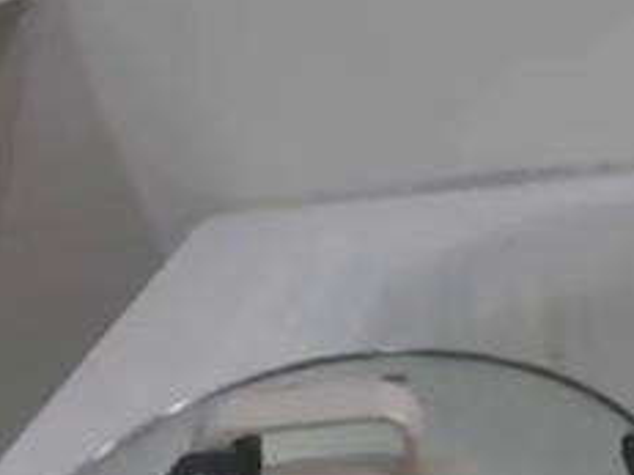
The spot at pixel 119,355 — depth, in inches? Around 21.7 inches.
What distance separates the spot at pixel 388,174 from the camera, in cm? 71.8 centimeters from the camera.
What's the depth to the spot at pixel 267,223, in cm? About 70.9 centimeters.
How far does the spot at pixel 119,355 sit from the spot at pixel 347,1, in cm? Approximately 31.0 centimeters.
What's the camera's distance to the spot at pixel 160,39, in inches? 28.3 inches from the camera.
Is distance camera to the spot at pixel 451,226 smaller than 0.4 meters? no
